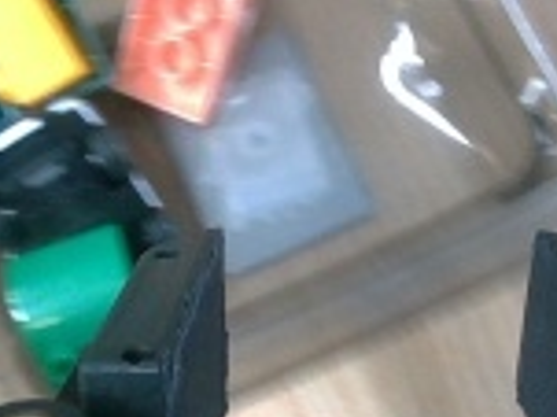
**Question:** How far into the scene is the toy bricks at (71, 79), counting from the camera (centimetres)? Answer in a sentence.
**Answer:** It's 21.4 cm away.

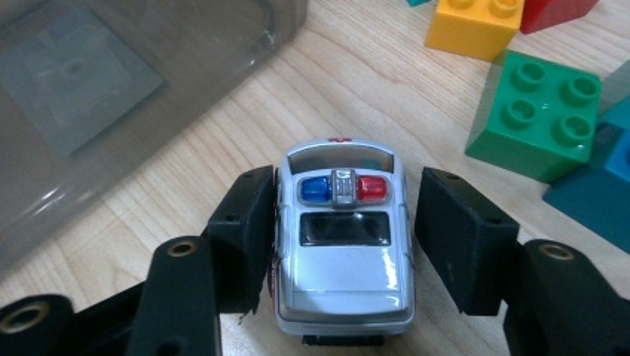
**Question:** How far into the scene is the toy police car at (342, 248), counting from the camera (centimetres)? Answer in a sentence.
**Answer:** It's 7.6 cm away.

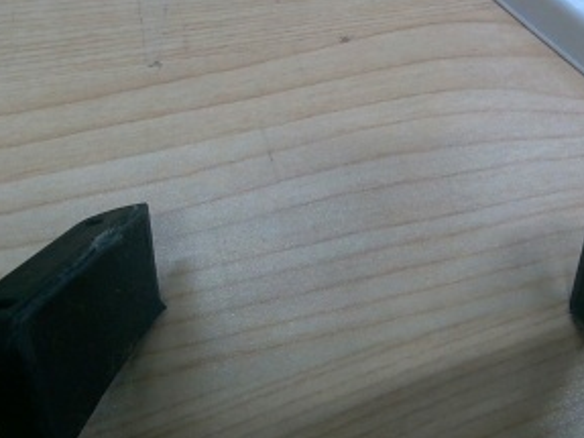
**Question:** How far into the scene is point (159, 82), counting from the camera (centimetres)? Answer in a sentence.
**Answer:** It's 12.5 cm away.

